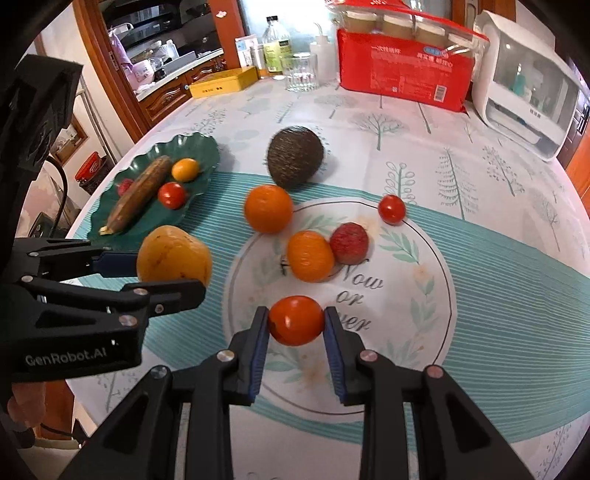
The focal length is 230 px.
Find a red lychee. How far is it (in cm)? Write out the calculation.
Position in the image: (349, 242)
Edge pixels: (342, 223), (358, 264)
Span in the image = √((358 - 342)² + (264 - 223)²) = 44 px
Actual span ≈ 3.5 cm
Depth = focal length · actual span / span in the image = 230 · 3.5 / 44 = 18.3 cm
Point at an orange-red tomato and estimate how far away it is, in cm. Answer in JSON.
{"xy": [295, 319], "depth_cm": 10.4}
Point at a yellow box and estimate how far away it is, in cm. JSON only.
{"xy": [225, 83], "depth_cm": 44.3}
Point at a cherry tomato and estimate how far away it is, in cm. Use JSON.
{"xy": [392, 209], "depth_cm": 18.9}
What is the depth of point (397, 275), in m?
0.18
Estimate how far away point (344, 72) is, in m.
0.35
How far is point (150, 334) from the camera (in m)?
0.18
